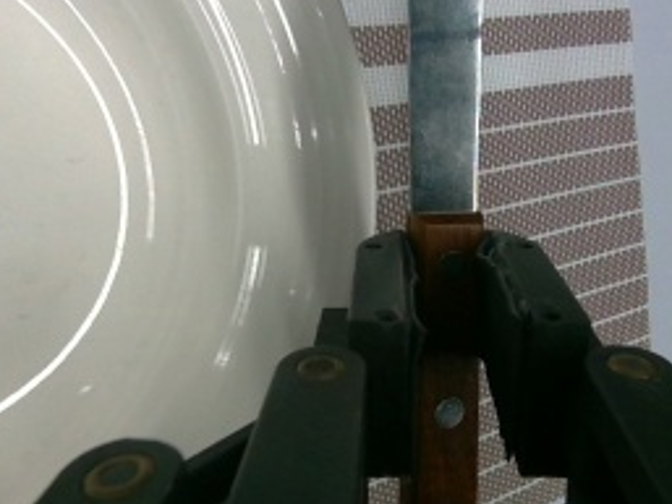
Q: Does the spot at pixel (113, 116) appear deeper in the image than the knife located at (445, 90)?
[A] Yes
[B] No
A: [A] Yes
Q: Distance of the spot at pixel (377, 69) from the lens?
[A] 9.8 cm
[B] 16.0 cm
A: [B] 16.0 cm
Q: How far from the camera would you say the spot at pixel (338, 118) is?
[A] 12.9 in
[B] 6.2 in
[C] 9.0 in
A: [B] 6.2 in
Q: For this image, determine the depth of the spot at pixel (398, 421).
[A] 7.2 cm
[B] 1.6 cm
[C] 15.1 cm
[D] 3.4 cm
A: [A] 7.2 cm
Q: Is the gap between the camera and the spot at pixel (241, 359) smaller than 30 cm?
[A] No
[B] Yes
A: [B] Yes
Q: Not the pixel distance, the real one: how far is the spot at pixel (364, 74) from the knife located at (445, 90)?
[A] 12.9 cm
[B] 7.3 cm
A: [B] 7.3 cm
